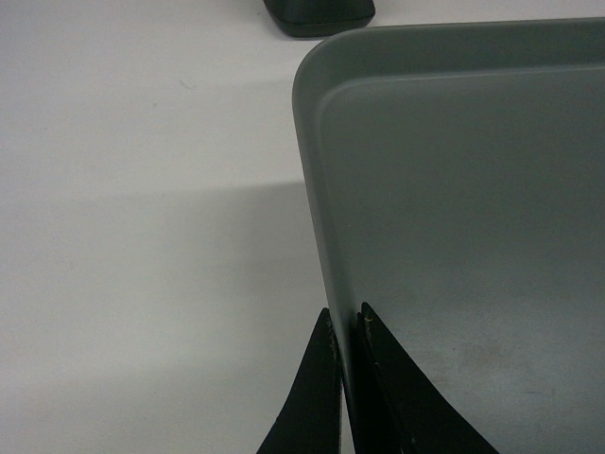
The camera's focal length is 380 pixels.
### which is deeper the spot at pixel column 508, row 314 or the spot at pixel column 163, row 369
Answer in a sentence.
For the spot at pixel column 508, row 314 versus the spot at pixel column 163, row 369, the deeper object is the spot at pixel column 163, row 369.

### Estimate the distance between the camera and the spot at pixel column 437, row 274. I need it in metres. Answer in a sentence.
The distance between the lens and the spot at pixel column 437, row 274 is 0.109 meters.

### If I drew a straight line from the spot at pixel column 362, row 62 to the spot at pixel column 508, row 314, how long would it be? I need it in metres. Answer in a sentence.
The distance of the spot at pixel column 362, row 62 from the spot at pixel column 508, row 314 is about 0.101 meters.

